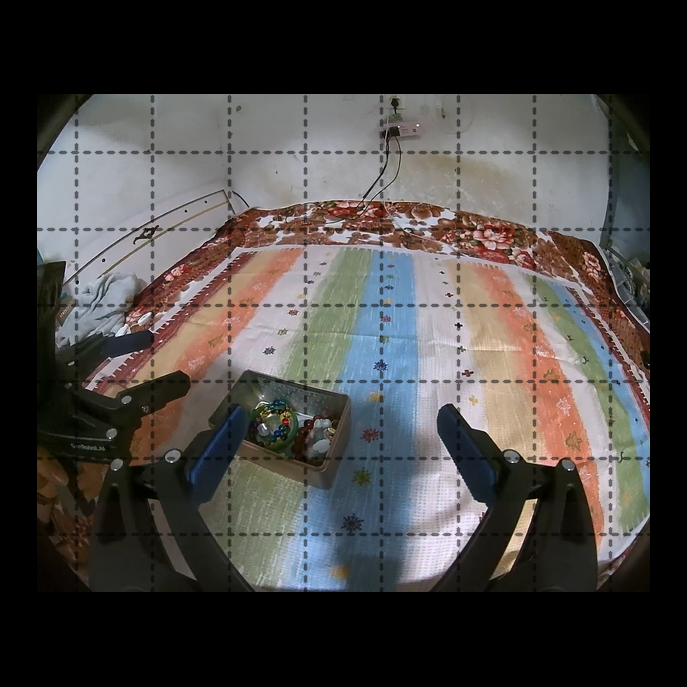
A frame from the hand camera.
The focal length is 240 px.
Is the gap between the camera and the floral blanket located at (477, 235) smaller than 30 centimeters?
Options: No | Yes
No
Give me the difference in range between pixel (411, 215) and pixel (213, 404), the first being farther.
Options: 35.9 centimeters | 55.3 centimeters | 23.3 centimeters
55.3 centimeters
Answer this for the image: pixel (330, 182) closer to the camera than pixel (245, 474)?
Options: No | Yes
No
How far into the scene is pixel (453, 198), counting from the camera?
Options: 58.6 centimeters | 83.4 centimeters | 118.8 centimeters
83.4 centimeters
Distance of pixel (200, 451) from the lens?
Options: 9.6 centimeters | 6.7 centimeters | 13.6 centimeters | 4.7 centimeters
6.7 centimeters
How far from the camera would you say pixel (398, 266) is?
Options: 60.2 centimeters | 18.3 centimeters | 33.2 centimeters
60.2 centimeters
